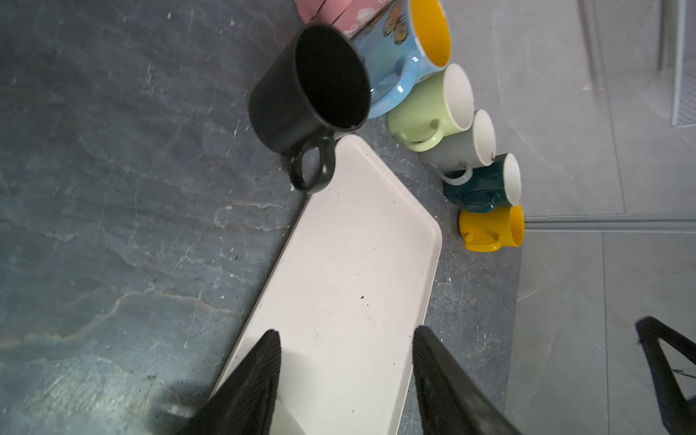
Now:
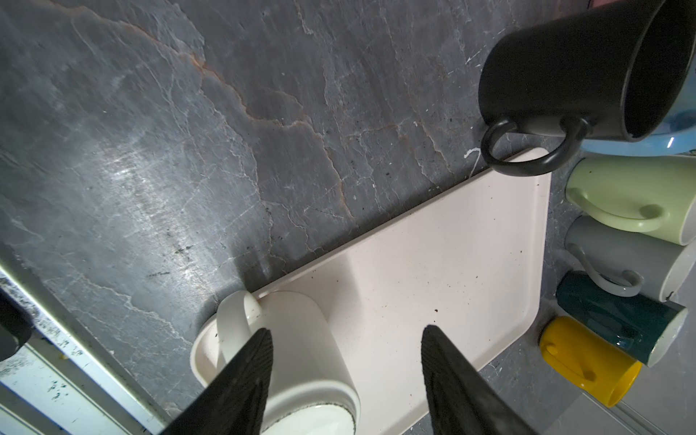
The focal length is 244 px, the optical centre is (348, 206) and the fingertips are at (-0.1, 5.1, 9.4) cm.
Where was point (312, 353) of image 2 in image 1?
out of view
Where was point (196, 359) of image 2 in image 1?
out of view
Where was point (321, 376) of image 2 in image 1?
out of view
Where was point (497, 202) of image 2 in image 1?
[345, 192]
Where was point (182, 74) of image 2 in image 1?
out of view
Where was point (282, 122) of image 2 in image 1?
[104, 313]
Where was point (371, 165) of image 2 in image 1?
[216, 265]
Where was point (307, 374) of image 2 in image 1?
out of view
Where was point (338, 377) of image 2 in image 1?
out of view
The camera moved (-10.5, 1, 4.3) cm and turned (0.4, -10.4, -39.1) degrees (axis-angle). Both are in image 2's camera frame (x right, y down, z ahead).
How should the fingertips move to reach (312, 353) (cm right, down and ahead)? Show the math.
Same point in image 1: out of view, so can't triangulate
Estimated depth ≈ 14.2 cm
Right of the camera ≈ -2.1 cm
Down from the camera ≈ 8.0 cm
From the fingertips = (right, down, depth) − fingertips = (-2.1, 8.0, 14.2) − (-0.1, 5.1, 9.4) = (-2.0, 2.9, 4.8) cm
Between the fingers? no
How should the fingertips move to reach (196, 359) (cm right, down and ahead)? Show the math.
Same point in image 1: out of view, so can't triangulate
Estimated depth ≈ 16.8 cm
Right of the camera ≈ -10.5 cm
Down from the camera ≈ 9.9 cm
From the fingertips = (right, down, depth) − fingertips = (-10.5, 9.9, 16.8) − (-0.1, 5.1, 9.4) = (-10.4, 4.8, 7.4) cm
Between the fingers? no
